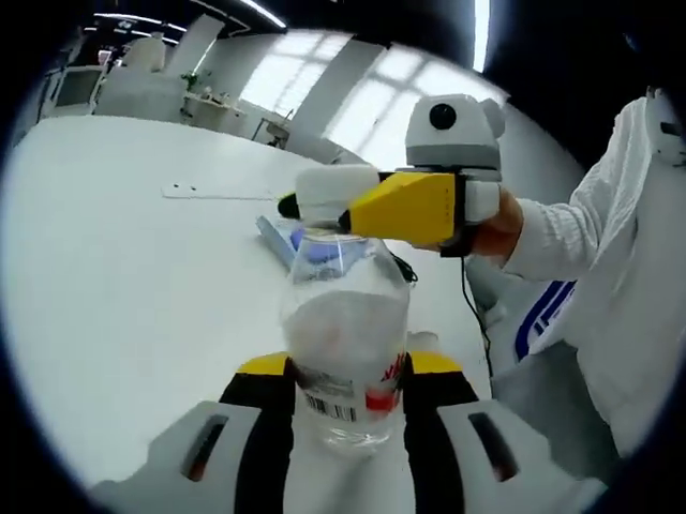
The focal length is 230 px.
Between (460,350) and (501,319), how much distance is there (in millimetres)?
1776

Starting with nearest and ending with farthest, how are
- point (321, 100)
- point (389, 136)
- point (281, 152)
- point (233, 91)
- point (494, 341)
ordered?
1. point (281, 152)
2. point (494, 341)
3. point (389, 136)
4. point (321, 100)
5. point (233, 91)

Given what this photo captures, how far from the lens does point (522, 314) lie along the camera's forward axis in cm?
166.4

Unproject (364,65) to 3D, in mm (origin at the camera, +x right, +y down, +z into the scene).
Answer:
(210, -2585, 2278)

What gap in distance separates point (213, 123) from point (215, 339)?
11.677 feet

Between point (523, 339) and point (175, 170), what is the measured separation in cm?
248.0

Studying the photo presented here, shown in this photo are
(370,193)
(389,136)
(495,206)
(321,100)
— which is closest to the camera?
(370,193)

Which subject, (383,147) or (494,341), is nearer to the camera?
(494,341)

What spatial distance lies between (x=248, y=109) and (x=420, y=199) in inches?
172.92

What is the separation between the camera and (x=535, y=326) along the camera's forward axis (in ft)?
4.996

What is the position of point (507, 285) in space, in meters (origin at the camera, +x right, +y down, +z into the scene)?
(1.506, 0.287, 1.764)

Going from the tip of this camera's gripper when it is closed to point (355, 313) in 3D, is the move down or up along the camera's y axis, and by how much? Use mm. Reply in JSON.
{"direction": "up", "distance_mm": 31}

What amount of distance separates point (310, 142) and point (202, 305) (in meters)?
2.998

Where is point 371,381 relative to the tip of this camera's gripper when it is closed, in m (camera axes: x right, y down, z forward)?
(0.011, -0.001, -0.046)

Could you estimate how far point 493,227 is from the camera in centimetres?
17.5

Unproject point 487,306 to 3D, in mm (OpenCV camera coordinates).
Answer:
(1274, 477, 1780)

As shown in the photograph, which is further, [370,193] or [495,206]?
[495,206]

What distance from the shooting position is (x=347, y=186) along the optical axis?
0.077m

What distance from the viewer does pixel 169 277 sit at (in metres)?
0.163

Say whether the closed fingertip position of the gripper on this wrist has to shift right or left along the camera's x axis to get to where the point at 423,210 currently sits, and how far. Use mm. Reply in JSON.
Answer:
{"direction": "right", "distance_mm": 29}

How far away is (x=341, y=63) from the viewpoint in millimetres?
2388

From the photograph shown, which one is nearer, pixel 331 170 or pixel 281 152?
pixel 331 170

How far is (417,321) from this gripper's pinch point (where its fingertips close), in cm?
27.5

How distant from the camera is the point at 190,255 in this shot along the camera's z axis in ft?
0.658

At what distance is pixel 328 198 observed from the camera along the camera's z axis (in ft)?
0.254

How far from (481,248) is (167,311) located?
292 millimetres

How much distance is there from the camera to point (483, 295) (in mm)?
1800
